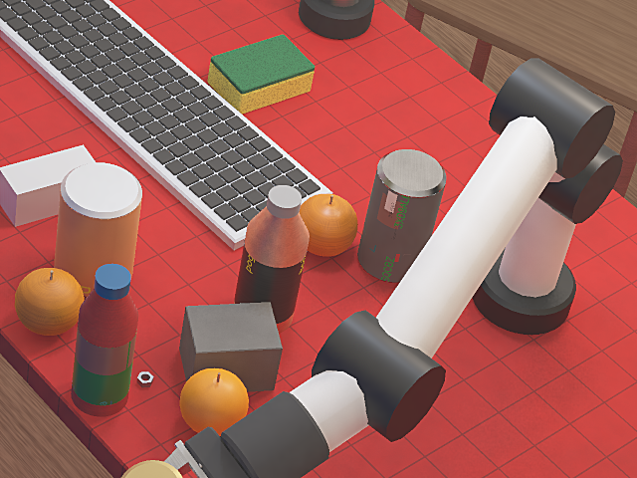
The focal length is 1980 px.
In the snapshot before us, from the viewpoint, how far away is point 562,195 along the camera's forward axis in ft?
5.807

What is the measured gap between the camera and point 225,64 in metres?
2.064

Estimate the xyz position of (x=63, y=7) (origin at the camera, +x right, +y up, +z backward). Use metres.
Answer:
(-0.274, 0.248, -2.120)

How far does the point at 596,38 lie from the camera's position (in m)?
2.933

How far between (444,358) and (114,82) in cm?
46.9

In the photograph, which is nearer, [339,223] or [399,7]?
[339,223]

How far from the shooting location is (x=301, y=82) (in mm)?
2086

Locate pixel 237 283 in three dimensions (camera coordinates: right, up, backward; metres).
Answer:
(-0.075, -0.041, -1.832)

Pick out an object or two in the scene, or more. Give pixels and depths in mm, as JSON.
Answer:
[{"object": "block", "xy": [38, 184], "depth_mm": 1880}, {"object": "sponge", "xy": [261, 74], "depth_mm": 2061}]

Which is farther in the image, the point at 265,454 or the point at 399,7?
the point at 399,7

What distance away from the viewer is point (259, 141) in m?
2.011

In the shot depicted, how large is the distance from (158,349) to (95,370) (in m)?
0.119

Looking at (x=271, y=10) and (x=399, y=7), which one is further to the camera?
(x=399, y=7)

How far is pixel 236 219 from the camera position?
192.3cm

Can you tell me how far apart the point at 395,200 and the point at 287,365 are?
18.4 cm

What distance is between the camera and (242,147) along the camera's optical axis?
200.1 centimetres

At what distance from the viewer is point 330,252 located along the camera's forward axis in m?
1.905

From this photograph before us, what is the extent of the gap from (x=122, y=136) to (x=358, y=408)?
53.4cm
